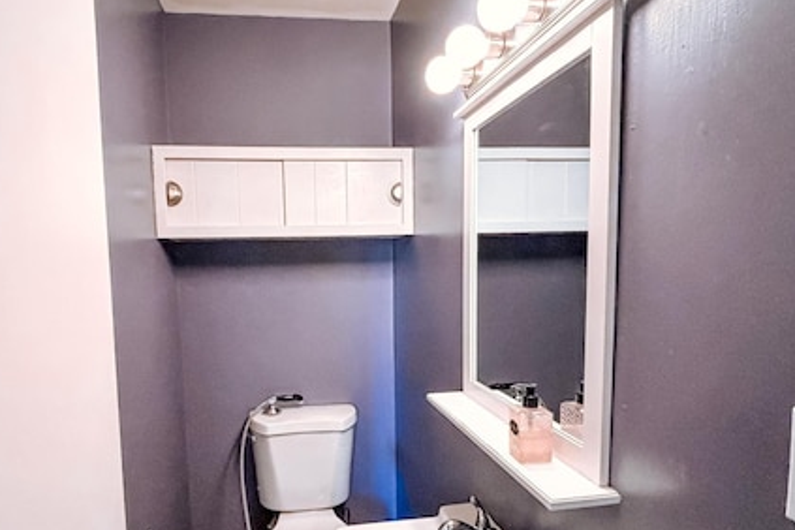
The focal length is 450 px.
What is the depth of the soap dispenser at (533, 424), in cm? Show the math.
Opposite edges: (530, 383), (530, 464)
Actual span ~ 15.4 cm
Span in the image = 464 - 383 = 81 px
Distance from the camera = focal length * actual span / span in the image = 450 * 15.4 / 81 = 85.6 cm
